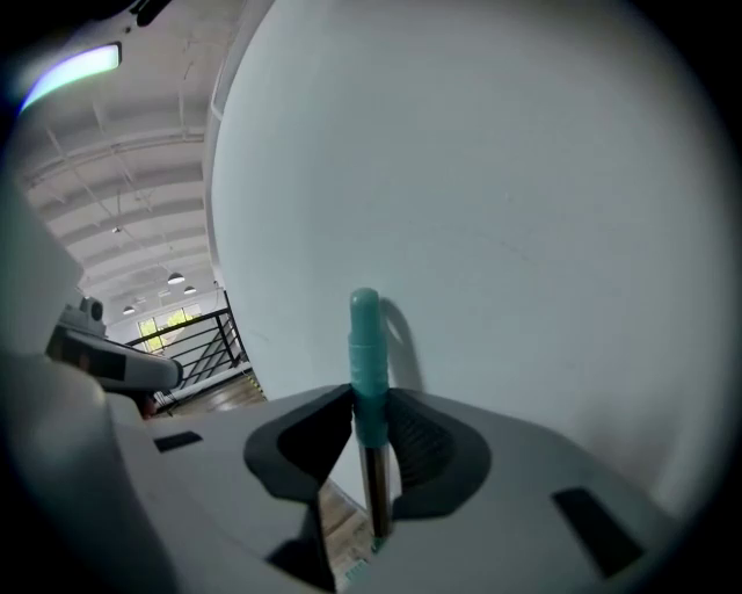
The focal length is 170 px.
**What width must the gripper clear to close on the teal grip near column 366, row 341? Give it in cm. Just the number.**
2.1

